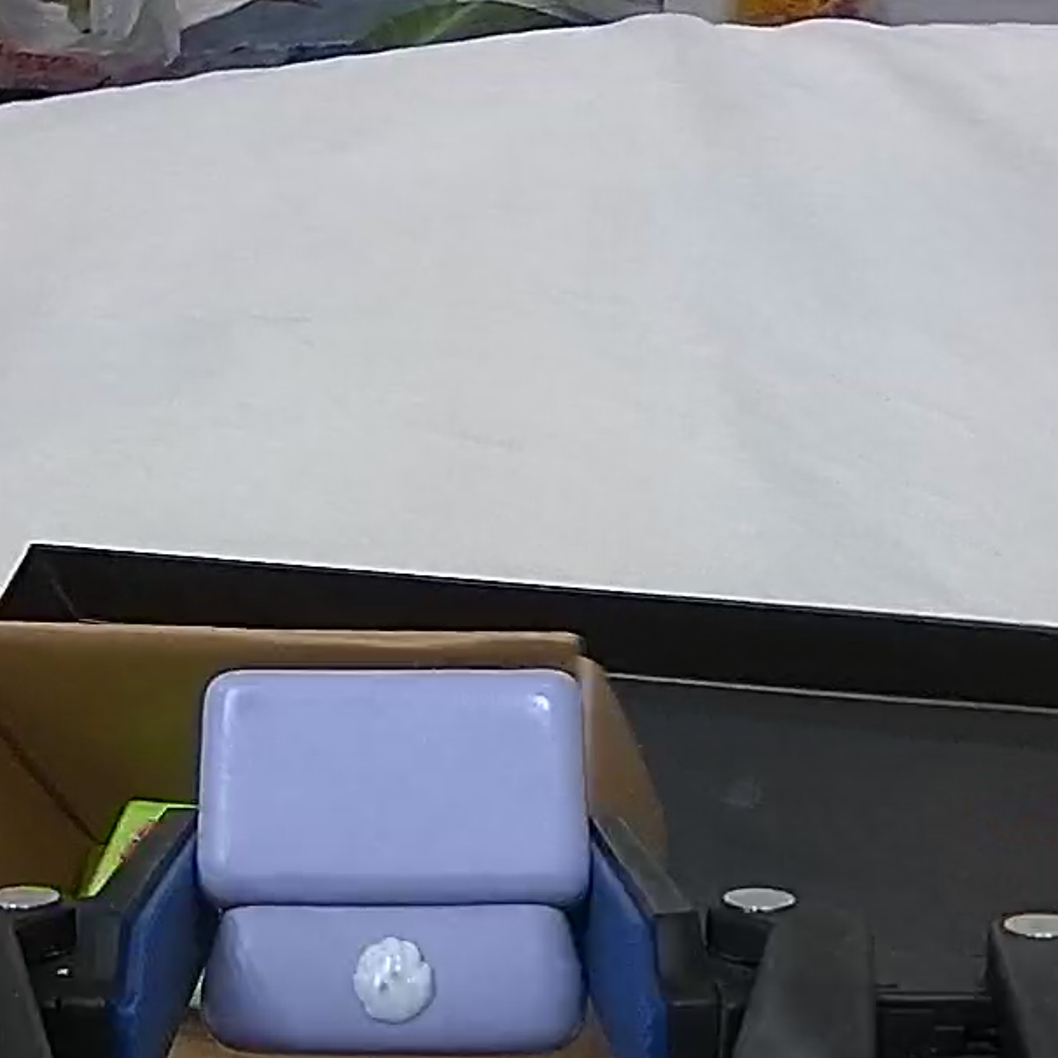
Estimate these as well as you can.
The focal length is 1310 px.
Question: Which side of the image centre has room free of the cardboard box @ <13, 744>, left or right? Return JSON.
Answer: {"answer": "right"}

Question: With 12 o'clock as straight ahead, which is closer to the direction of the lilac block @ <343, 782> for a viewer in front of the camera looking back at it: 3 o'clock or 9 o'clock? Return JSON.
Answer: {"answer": "3 o'clock"}

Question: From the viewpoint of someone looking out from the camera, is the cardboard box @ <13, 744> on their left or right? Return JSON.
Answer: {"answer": "left"}

